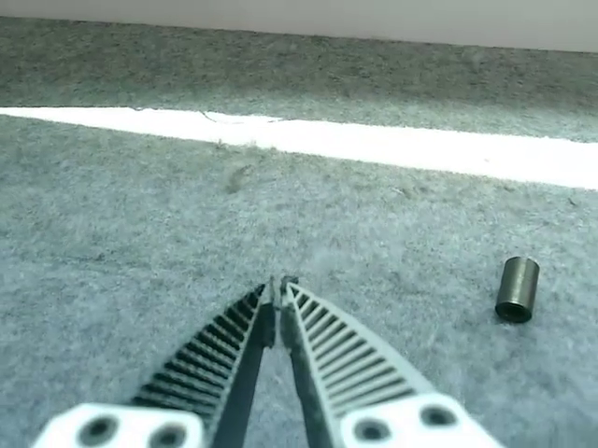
- est. length of the short dark cylinder at pixel 516,299: 3.7 cm
- measured depth of the short dark cylinder at pixel 516,299: 22.1 cm
